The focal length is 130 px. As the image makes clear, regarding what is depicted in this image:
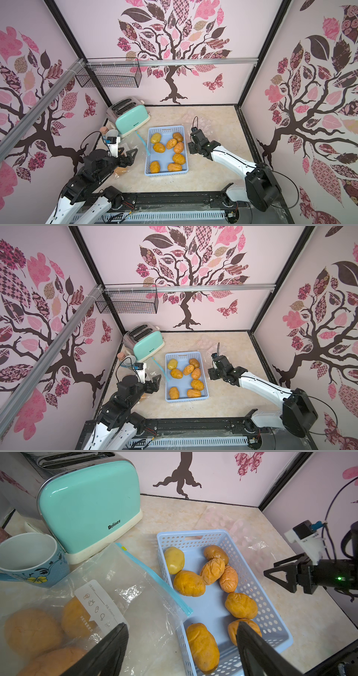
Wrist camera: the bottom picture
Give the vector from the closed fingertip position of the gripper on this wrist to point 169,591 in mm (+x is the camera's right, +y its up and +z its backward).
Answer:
(-24, -15, -174)

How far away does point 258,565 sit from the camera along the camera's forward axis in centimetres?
51.6

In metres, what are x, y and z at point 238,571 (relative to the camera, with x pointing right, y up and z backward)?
(0.189, -0.038, -0.406)

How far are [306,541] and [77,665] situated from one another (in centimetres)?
41.4

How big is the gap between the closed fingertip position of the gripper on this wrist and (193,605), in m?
0.268

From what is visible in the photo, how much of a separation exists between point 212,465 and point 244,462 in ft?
0.601

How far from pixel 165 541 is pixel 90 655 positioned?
1.061 feet

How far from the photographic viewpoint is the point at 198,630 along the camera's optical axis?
271 millimetres

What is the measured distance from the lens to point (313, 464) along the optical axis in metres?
0.641

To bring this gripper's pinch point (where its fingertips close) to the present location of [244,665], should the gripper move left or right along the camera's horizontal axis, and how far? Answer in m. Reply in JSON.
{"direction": "right", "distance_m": 0.044}

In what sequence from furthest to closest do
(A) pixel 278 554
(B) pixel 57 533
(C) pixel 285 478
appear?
(C) pixel 285 478 > (A) pixel 278 554 > (B) pixel 57 533

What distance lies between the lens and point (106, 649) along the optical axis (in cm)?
7.1

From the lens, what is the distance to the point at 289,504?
0.748 m

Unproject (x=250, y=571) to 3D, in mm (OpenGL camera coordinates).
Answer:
(207, -34, -371)

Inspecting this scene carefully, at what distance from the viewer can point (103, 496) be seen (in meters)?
0.286

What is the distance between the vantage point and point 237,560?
0.410m

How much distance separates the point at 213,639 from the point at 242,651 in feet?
0.670

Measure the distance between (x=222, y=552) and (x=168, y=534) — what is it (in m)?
0.188

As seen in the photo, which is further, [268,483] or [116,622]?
[268,483]

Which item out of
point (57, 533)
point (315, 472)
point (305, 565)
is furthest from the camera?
point (315, 472)

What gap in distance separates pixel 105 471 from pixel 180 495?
17.51 inches

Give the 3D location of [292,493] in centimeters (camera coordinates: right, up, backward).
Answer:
(65.5, 36.5, -73.4)

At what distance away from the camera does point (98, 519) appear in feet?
1.004

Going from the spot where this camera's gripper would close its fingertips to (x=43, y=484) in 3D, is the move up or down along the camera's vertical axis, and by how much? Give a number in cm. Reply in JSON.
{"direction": "up", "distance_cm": 16.5}

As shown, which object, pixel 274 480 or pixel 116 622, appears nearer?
pixel 116 622

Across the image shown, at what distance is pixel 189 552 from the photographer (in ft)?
1.461

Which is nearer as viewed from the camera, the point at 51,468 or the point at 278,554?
the point at 51,468
